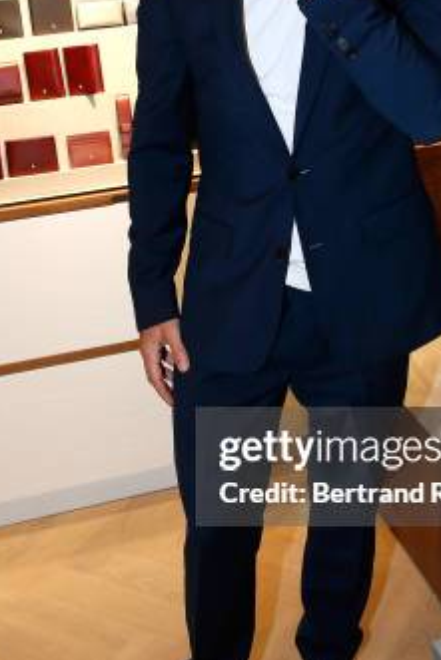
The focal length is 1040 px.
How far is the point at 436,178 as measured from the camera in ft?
9.09

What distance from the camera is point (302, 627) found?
1987 mm

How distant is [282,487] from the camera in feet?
9.25

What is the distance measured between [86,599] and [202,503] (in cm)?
82

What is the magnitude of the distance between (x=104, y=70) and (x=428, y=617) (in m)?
1.55

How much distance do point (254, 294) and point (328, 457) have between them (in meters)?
0.36

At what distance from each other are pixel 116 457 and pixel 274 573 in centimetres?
57

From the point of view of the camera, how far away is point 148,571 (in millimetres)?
2491

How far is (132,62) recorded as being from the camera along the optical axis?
2.69 meters

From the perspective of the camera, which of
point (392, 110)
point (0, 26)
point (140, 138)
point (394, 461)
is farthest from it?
point (0, 26)

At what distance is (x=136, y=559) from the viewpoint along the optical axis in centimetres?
254

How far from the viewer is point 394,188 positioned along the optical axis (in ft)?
5.14

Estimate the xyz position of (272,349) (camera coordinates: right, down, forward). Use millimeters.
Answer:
(80, 30, 1600)

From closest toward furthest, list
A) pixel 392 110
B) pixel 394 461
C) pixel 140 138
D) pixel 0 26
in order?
pixel 392 110, pixel 140 138, pixel 394 461, pixel 0 26

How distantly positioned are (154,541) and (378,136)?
1399 mm

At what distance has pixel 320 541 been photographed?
6.07ft

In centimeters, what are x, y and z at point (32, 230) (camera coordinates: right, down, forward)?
(-45, -24, 255)

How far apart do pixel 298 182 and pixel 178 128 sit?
0.78ft

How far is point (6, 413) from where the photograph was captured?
2.65 m

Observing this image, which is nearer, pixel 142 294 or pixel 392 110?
pixel 392 110

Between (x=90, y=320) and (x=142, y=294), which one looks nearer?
(x=142, y=294)

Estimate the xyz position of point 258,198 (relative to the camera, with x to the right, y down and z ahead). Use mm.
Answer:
(56, -196, 1541)

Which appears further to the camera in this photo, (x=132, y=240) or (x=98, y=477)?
(x=98, y=477)
